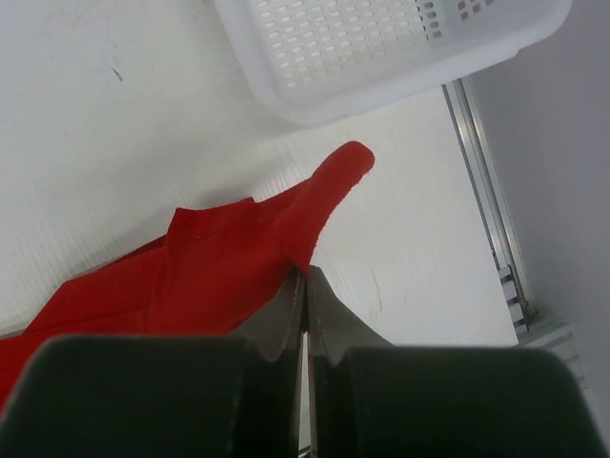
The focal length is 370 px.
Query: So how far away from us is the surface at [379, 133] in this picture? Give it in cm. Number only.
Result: 37.6
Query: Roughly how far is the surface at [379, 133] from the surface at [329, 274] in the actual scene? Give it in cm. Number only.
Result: 15.2
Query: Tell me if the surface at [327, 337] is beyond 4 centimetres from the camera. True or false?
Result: true
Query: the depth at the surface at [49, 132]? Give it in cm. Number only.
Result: 32.4
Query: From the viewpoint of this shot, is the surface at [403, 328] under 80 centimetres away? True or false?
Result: true
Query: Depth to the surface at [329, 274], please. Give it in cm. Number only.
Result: 38.1
